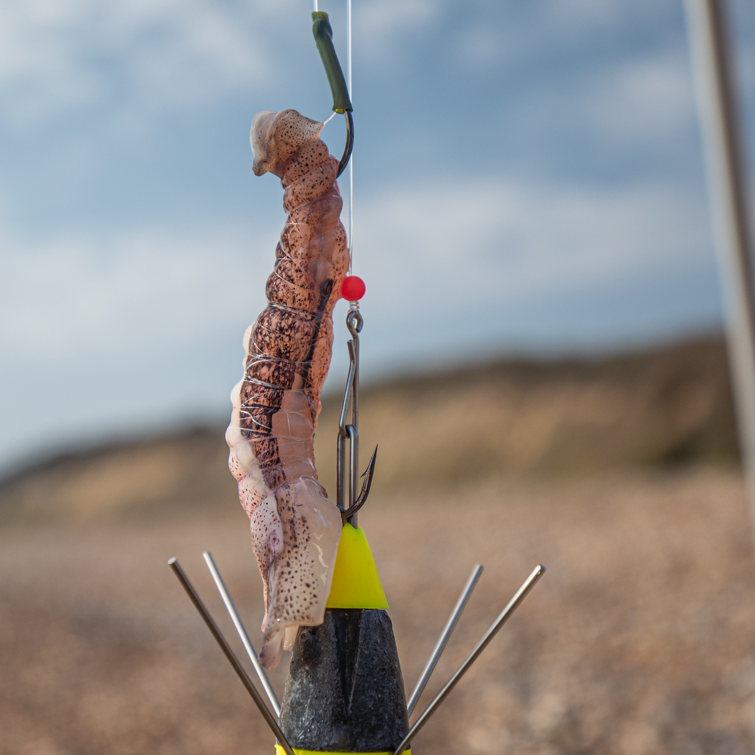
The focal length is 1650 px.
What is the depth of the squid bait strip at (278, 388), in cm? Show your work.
Edges: (292, 111), (278, 663)
Physical size ~ 12.6 cm
Size in pixels = sqrt((292 - 278)**2 + (663 - 111)**2) = 552 px
Distance = focal length * physical size / size in pixels = 1650 * 12.6 / 552 = 37.7 cm
